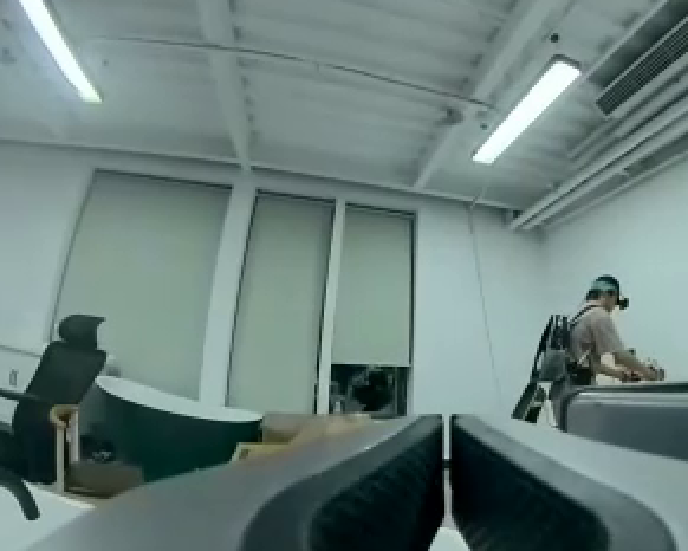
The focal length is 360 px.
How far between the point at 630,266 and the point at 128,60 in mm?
4365

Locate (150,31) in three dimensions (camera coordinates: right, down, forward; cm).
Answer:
(-141.8, -158.6, 208.4)

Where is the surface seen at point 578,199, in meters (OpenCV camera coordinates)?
(2.324, -0.739, 3.000)

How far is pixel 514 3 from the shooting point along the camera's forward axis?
145.9cm

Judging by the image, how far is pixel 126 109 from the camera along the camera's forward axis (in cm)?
300.9

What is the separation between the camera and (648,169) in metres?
2.092

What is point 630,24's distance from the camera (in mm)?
1304

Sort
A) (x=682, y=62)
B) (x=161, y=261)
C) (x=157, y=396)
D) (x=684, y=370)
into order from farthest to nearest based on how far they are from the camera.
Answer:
1. (x=161, y=261)
2. (x=157, y=396)
3. (x=684, y=370)
4. (x=682, y=62)

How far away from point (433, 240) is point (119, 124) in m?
3.403

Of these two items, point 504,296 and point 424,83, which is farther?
point 504,296

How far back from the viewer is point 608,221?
262.9cm

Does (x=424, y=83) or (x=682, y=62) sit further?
(x=424, y=83)

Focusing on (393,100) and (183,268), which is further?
(183,268)

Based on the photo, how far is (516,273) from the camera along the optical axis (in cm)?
359.0

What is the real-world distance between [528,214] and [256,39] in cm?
291.8

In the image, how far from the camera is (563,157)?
2787 millimetres

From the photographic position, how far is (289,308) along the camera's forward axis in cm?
338.0

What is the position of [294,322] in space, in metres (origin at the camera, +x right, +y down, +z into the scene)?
(-0.458, 0.434, 3.357)

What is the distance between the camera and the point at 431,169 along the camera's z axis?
3.014 metres

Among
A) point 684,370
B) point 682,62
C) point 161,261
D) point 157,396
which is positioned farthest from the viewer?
point 161,261

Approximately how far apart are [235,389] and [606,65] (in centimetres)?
386.8

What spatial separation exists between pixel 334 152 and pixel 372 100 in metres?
0.888

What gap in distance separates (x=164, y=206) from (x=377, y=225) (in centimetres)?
213.0
